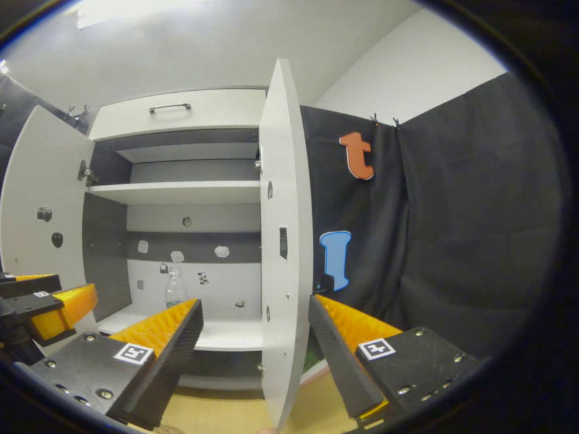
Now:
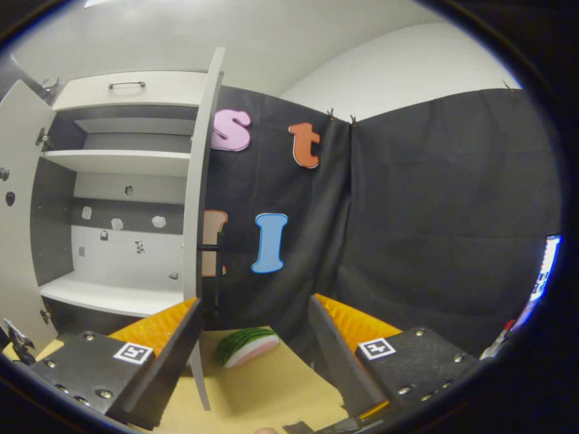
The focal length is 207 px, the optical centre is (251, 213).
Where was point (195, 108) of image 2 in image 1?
[253, 129]
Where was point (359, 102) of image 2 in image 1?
[398, 104]
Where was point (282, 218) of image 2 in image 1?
[346, 235]
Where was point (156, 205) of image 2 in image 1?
[217, 235]
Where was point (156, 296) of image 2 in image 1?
[222, 326]
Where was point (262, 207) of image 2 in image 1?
[325, 226]
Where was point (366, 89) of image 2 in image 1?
[398, 89]
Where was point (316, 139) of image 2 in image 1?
[367, 148]
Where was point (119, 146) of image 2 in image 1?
[168, 174]
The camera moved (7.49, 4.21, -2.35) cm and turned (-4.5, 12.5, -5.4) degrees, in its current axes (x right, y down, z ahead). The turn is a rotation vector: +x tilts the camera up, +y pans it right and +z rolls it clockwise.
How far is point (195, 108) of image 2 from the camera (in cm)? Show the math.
In image 1: (253, 129)
Lens distortion: too large to triangulate
Estimated depth ~ 45.9 cm
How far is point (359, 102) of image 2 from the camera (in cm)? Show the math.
In image 1: (398, 104)
Lens distortion: too large to triangulate
Estimated depth ~ 115.5 cm
